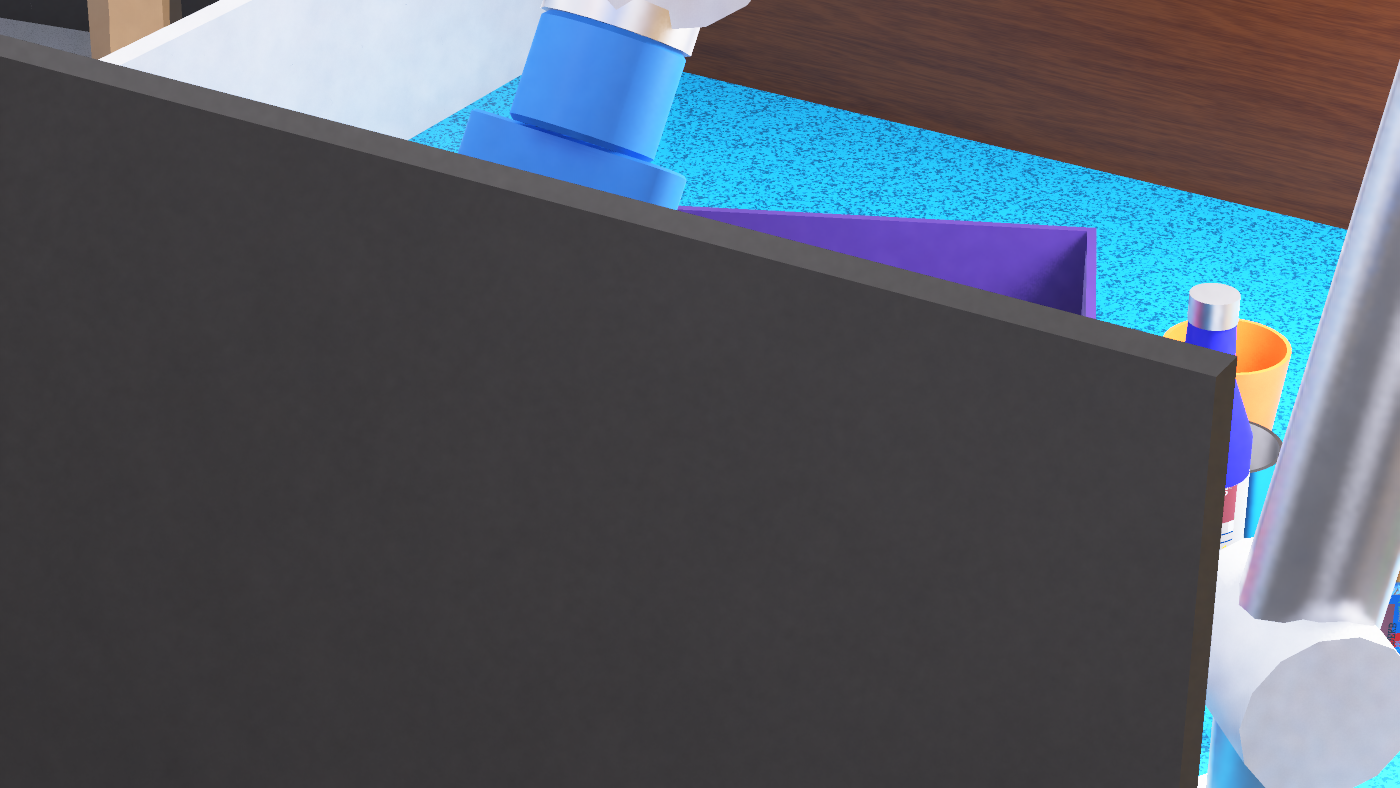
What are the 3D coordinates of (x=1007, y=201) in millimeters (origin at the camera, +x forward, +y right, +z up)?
(2681, 243, 152)

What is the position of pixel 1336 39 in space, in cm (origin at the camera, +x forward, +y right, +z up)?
(258.0, 48.3, 26.9)

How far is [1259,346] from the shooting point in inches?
89.61

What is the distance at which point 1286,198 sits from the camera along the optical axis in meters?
2.656

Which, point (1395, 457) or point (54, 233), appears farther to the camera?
point (1395, 457)

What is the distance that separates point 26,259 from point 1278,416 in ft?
3.542

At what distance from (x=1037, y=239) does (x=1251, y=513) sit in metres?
0.407

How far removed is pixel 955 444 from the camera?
1.320 metres

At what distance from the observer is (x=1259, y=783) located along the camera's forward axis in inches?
71.10

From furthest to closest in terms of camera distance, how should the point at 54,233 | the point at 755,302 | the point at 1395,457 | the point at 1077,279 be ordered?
the point at 1077,279
the point at 1395,457
the point at 54,233
the point at 755,302

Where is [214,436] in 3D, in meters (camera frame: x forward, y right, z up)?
(1.536, -0.219, -0.019)

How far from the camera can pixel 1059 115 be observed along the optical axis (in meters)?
2.734

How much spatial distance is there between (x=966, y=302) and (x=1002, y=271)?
118.4 centimetres

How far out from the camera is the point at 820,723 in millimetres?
1414

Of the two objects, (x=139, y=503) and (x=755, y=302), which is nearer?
(x=755, y=302)

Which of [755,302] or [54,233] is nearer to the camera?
[755,302]

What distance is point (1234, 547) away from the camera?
1.830m

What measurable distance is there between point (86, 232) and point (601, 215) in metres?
0.285

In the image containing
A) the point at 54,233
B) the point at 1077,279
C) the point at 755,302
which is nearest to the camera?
the point at 755,302

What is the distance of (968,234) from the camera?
246.5 cm

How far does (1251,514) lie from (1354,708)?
0.359 metres

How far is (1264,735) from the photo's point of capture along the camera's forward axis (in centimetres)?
176.1

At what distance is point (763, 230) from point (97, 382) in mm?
981
